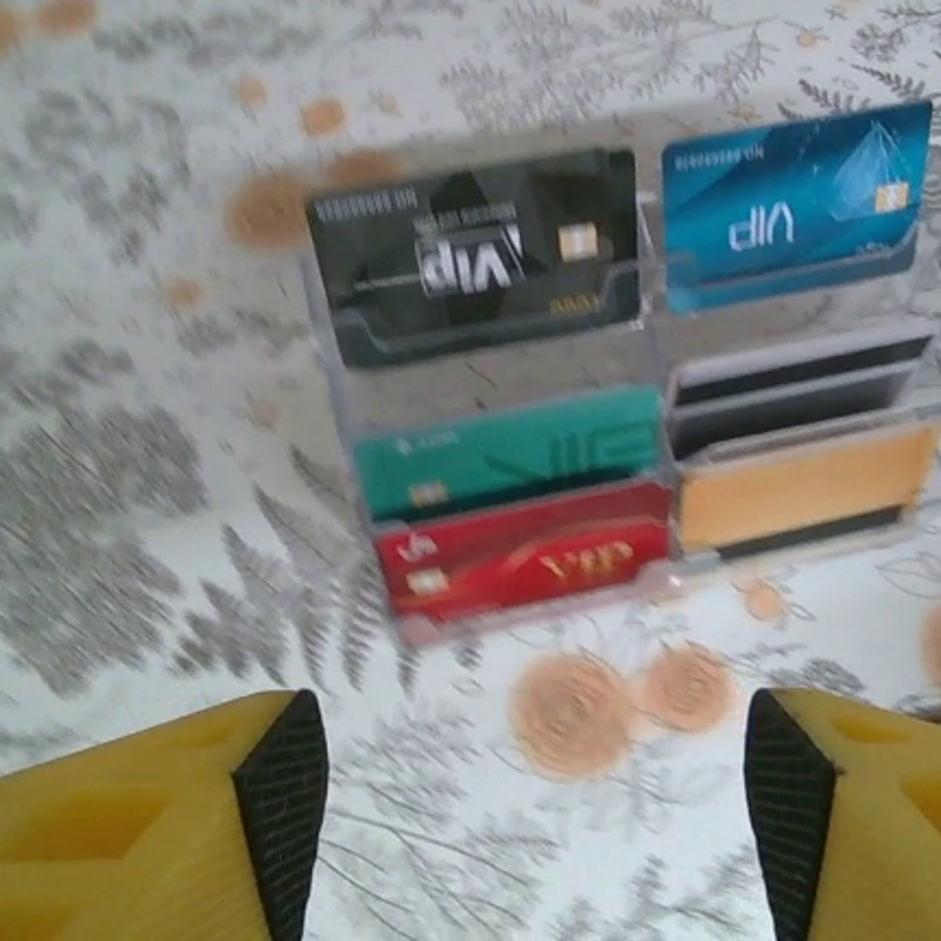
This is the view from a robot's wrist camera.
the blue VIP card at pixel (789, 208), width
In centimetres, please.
Maybe 5.3 centimetres.

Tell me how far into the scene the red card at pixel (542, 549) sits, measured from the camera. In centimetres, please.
About 26.9 centimetres.

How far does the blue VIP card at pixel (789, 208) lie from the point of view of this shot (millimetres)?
Roughly 260 millimetres.

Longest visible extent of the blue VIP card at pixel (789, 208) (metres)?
0.084 metres or so.

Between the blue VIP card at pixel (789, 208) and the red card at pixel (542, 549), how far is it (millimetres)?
Just about 130 millimetres.

